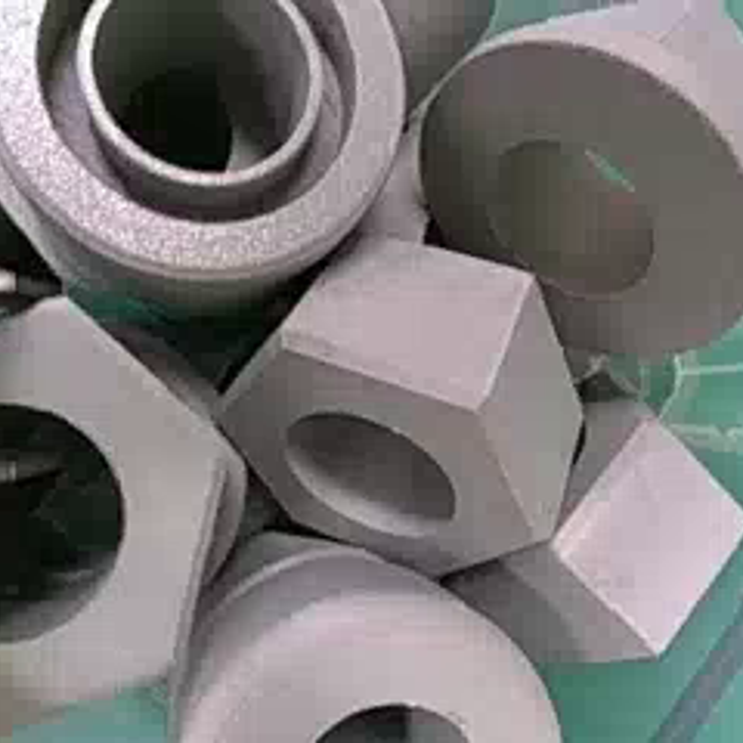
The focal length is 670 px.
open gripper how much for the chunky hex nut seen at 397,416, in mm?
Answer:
85 mm
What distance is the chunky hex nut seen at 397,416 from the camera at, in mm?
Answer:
158 mm
